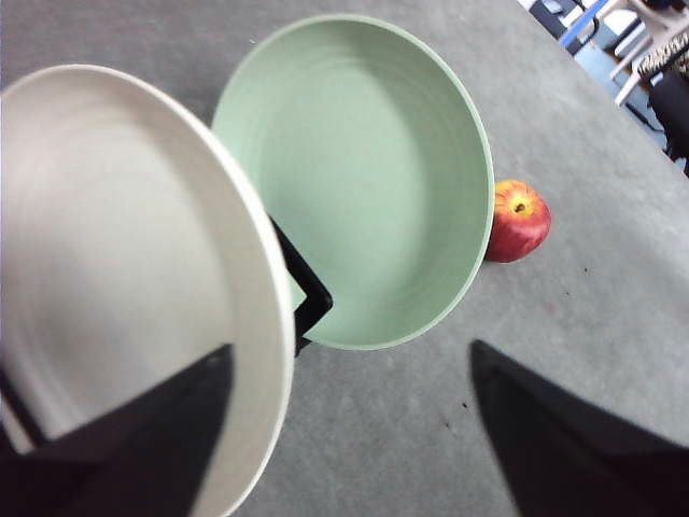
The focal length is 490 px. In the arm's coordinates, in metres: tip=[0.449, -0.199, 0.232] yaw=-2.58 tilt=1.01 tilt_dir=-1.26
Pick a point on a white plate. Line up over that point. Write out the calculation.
White plate: pixel (120, 270)
Going straight down, the gripper lands at: (219, 503)
Gap right in the image ~ -0.075 m
Gap up in the image ~ 0.080 m
Image right, in the arm's axes = (cos(yaw), sin(yaw)) = (cos(-2.58), sin(-2.58)) = (-0.846, -0.533)
Image up, in the arm's axes = (-sin(yaw), cos(yaw)) = (0.533, -0.846)
Move = gap right * image right + gap up * image up = -0.075 * (-0.846, -0.533) + 0.080 * (0.533, -0.846) = (0.106, -0.028) m
Target = tip + move = (0.449, -0.199) + (0.106, -0.028) = (0.555, -0.227) m
Distance to move = sqrt(0.106**2 + (-0.028)**2) = 0.110 m
Already lined up (within 0.02 m)? 0.110 >= 0.02, so no
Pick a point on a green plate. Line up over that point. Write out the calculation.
Green plate: pixel (355, 173)
Going straight down, the gripper lands at: (219, 503)
Gap right in the image ~ 0.038 m
Gap up in the image ~ 0.170 m
Image right, in the arm's axes = (cos(yaw), sin(yaw)) = (cos(-2.58), sin(-2.58)) = (-0.846, -0.533)
Image up, in the arm's axes = (-sin(yaw), cos(yaw)) = (0.533, -0.846)
Move = gap right * image right + gap up * image up = 0.038 * (-0.846, -0.533) + 0.170 * (0.533, -0.846) = (0.058, -0.164) m
Target = tip + move = (0.449, -0.199) + (0.058, -0.164) = (0.507, -0.363) m
Distance to move = sqrt(0.058**2 + (-0.164)**2) = 0.174 m
Already lined up (within 0.02 m)? 0.174 >= 0.02, so no
